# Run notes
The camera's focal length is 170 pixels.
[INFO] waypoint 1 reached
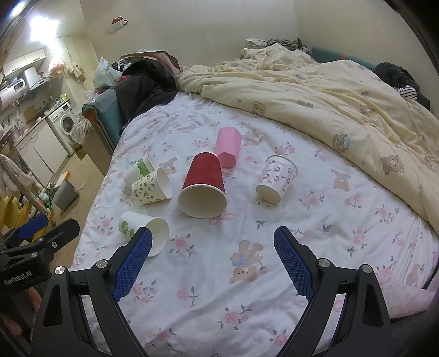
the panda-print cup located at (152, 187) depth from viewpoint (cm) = 32
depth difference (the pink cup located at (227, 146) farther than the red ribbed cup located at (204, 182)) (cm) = 11
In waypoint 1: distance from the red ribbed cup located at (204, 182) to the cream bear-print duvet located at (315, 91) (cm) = 57
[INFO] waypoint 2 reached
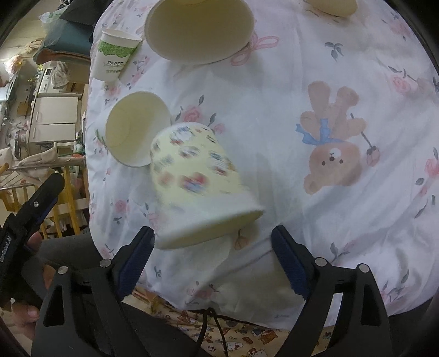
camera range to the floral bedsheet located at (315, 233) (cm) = 9
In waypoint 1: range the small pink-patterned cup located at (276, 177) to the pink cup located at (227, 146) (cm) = 15
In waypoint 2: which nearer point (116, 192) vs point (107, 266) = point (107, 266)
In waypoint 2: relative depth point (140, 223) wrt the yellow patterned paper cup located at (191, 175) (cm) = 10
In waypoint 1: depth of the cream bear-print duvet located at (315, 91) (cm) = 48
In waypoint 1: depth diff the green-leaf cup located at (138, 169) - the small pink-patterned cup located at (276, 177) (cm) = 8
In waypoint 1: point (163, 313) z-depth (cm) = 19
